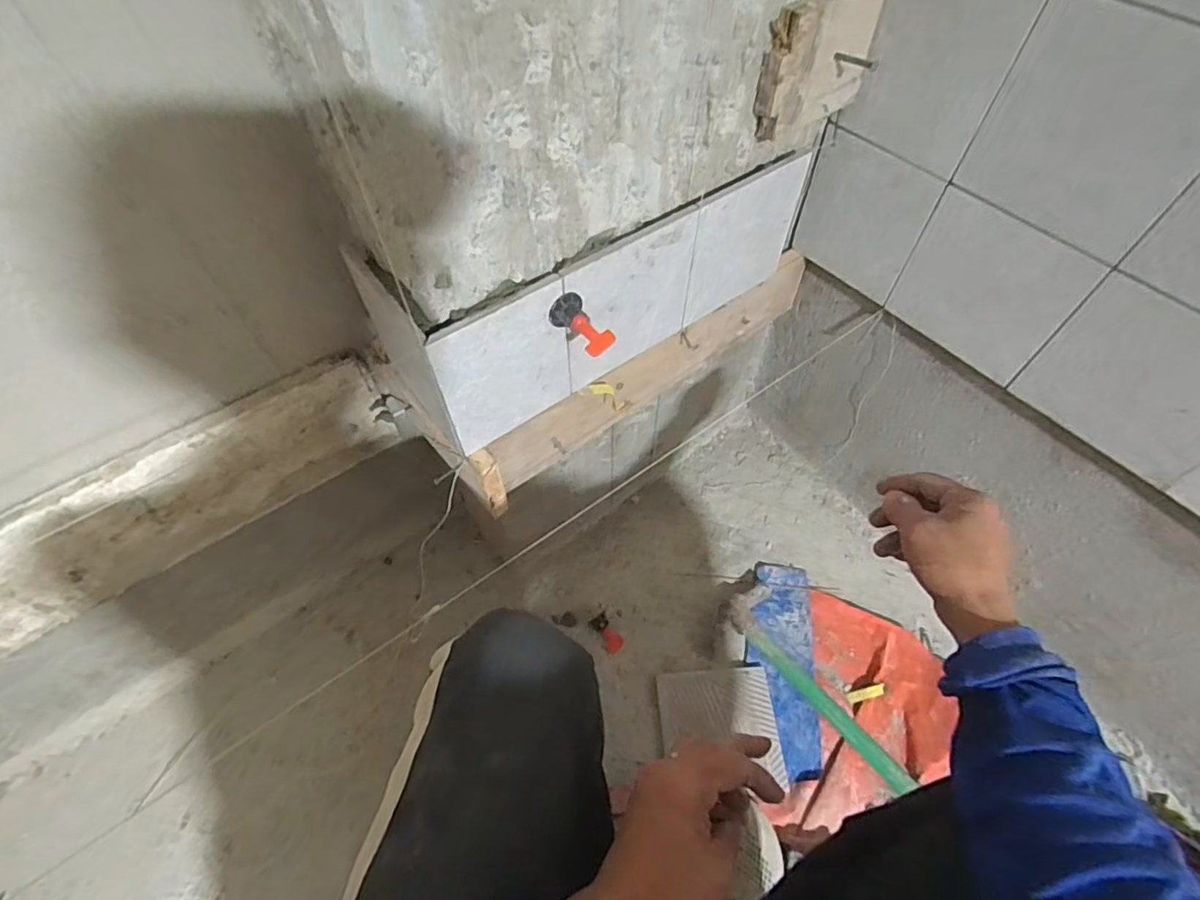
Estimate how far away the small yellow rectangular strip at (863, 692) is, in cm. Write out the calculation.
Edges: (846, 699), (885, 688)
Real span ≈ 5.5 cm
Span in the image = √((885 - 846)² + (699 - 688)²) = 41 px
Focal length ≈ 570 px
Depth = focal length · real span / span in the image = 570 · 5.5 / 41 = 76.5 cm
